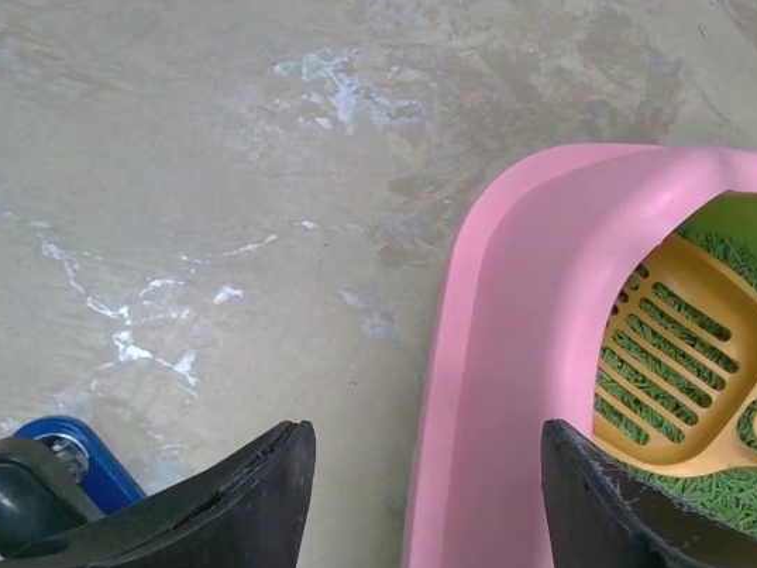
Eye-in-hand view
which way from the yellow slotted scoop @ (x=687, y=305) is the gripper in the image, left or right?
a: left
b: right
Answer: a
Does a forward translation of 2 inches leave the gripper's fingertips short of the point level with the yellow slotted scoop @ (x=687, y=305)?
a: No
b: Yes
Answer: b
